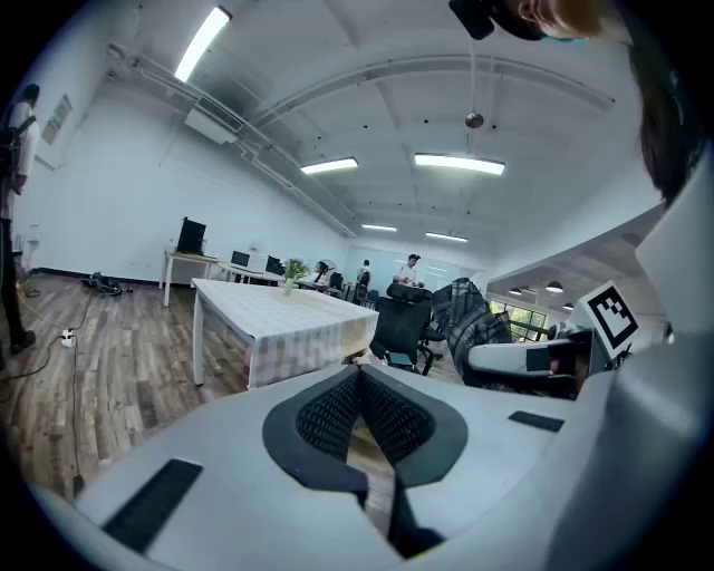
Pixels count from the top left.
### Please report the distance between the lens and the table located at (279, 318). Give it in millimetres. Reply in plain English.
The table located at (279, 318) sits 522 millimetres from the camera.

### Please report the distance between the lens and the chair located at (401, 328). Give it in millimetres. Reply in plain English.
The chair located at (401, 328) sits 1181 millimetres from the camera.

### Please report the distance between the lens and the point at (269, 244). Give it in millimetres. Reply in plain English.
The point at (269, 244) sits 3010 millimetres from the camera.

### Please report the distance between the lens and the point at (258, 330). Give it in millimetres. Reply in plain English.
The point at (258, 330) sits 383 millimetres from the camera.

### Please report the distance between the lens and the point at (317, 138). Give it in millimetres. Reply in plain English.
The point at (317, 138) sits 2148 millimetres from the camera.

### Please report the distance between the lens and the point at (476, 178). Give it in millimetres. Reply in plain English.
The point at (476, 178) sits 2087 millimetres from the camera.

